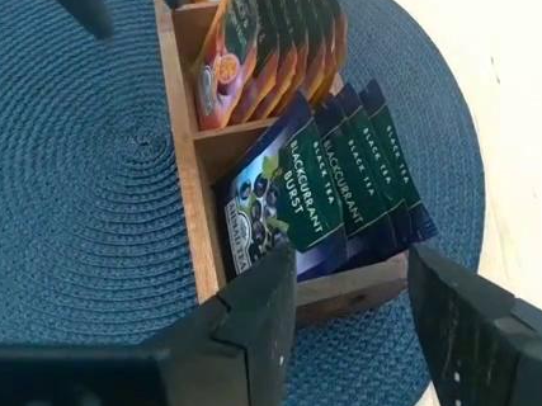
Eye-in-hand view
Q: How far does the camera sit from point (404, 52)? Answer in cm. No need to be exact. Number only.
A: 26
Q: Range to point (410, 75)? Answer in cm. No need to be exact. Number only.
A: 25
Q: Distance between point (60, 267) and point (100, 57) please
Answer in cm. No need to be exact. Number only.
A: 13
Q: Compute the norm of the vector from point (34, 188) to point (447, 46). Answer in cm. No need to be exact. Number only.
A: 26
Q: what is distance of point (339, 245) to the camera
Answer in cm. No need to be exact. Number only.
A: 14
Q: Find the distance between point (410, 75) and point (339, 245). Answer in cm. No need to be exact. Number only.
A: 16
Q: What's the range from the camera to point (34, 188)? Answer in cm. No need to be exact. Number only.
A: 23
